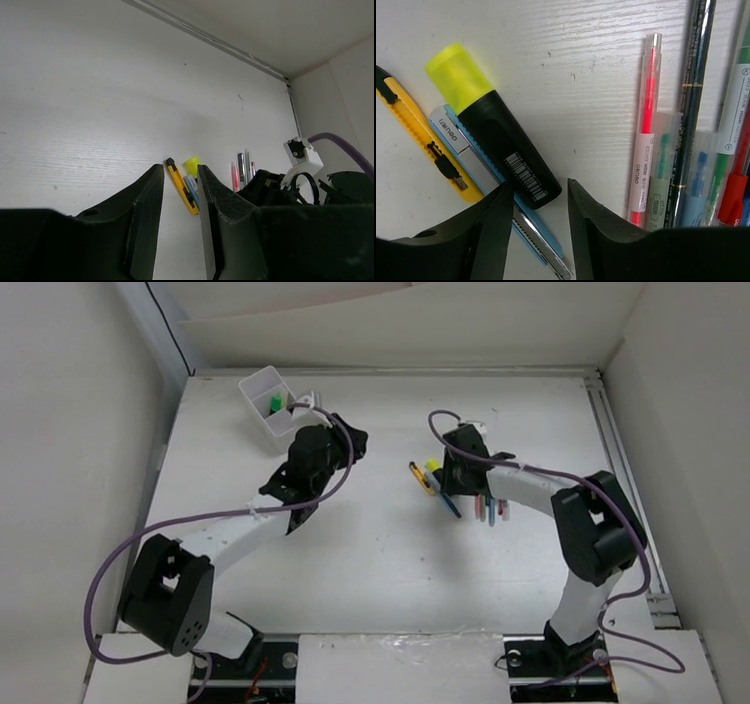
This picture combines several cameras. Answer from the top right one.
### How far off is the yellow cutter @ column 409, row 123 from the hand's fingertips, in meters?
0.091 m.

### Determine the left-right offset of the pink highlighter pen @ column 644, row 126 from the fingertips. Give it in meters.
Right: 0.060 m.

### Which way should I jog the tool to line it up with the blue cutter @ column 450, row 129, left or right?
Left.

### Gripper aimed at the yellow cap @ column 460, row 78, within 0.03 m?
No.

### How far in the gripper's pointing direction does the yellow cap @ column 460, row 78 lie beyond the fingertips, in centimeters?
3.7 cm.

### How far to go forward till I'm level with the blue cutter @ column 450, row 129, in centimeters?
2.8 cm.

